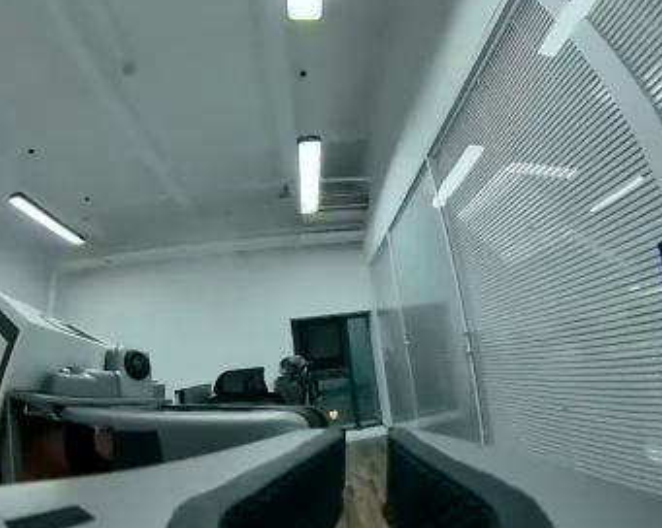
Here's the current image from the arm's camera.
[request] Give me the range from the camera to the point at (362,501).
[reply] 1.896 meters
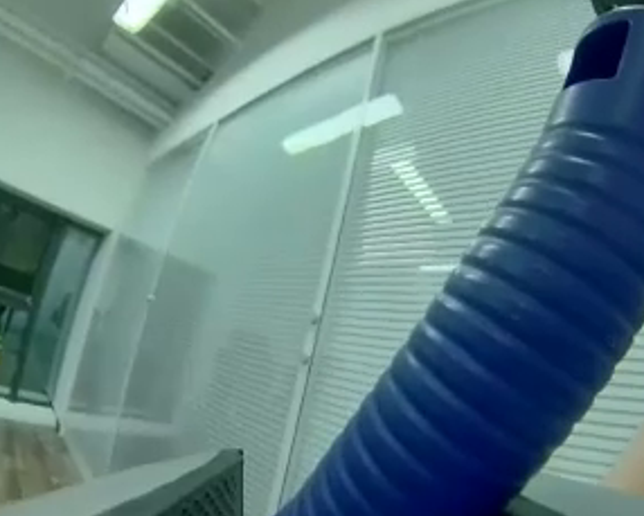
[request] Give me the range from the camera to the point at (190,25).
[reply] 2.510 meters
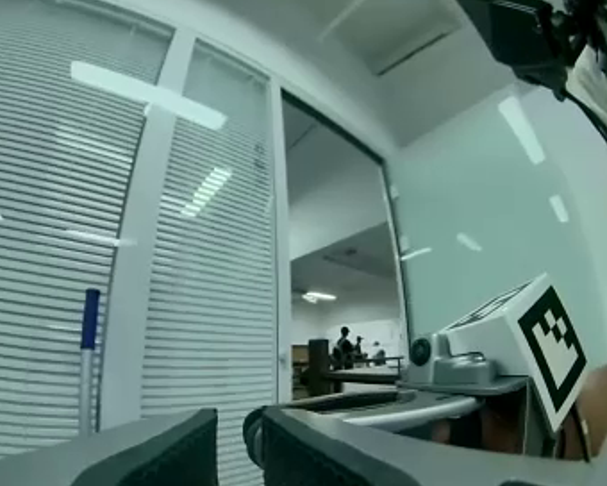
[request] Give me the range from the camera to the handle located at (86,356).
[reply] 0.373 meters
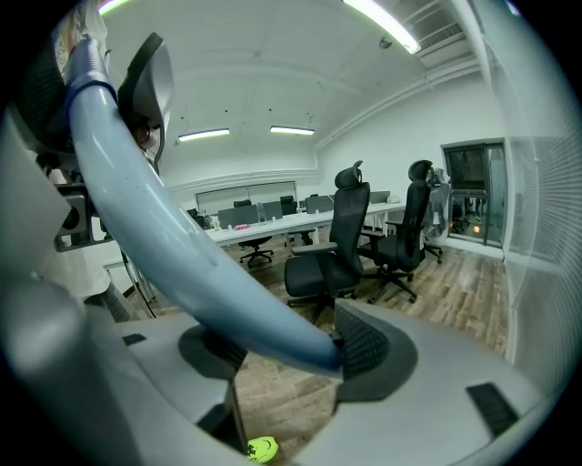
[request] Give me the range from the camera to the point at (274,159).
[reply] 4.229 meters
